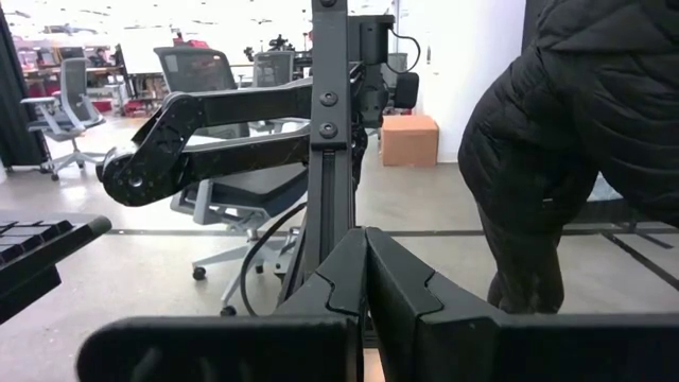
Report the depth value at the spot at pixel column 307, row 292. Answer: 6.6cm
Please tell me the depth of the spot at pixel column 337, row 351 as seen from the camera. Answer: 3.4cm
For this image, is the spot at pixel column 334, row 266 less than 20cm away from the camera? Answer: yes
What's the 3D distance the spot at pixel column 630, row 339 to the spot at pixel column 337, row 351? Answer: 2.9cm
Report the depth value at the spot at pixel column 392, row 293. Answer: 7.4cm
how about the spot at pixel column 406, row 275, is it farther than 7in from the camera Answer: no
